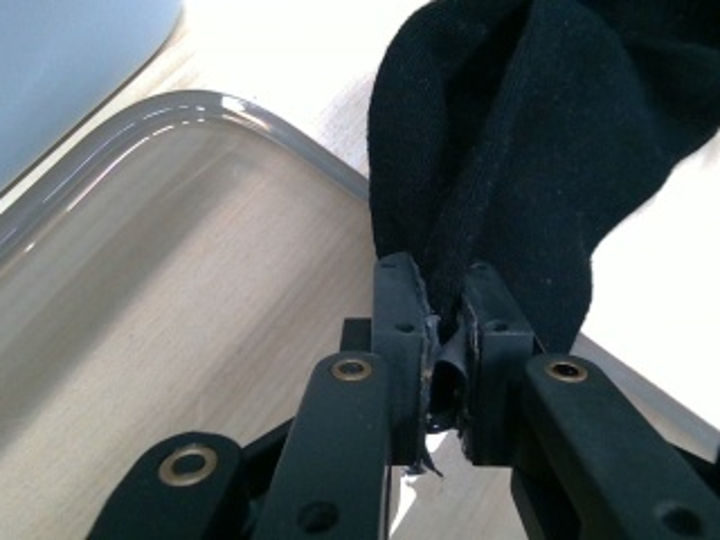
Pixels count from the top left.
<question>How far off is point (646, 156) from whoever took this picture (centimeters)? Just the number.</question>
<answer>15.7</answer>
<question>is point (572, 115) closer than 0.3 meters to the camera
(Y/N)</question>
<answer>Y</answer>
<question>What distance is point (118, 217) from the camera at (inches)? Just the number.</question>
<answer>5.2</answer>
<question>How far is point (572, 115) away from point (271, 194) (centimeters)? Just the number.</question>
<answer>9.1</answer>
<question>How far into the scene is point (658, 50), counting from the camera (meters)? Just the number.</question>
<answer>0.163</answer>
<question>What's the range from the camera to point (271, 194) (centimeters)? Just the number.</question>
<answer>14.2</answer>
